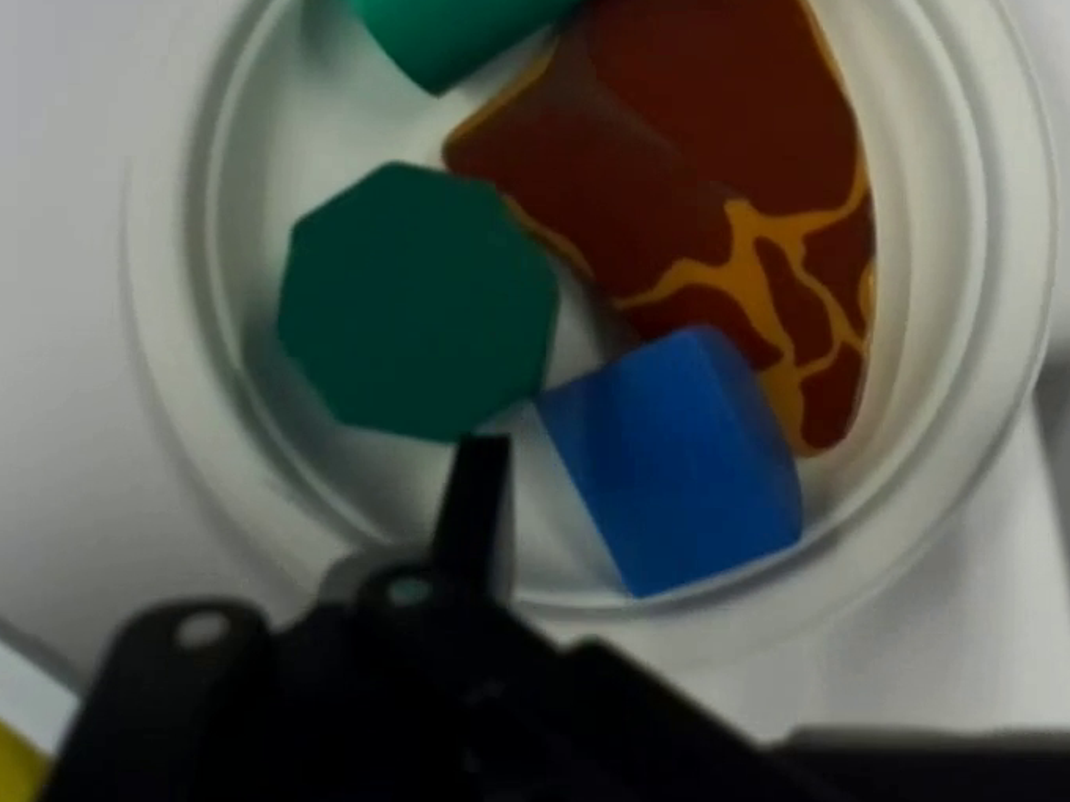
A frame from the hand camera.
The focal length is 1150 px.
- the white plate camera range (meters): 0.193
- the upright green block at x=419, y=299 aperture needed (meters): 0.040
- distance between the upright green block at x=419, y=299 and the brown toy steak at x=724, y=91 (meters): 0.062
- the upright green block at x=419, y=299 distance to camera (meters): 0.164
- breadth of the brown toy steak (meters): 0.068
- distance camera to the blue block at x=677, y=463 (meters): 0.169
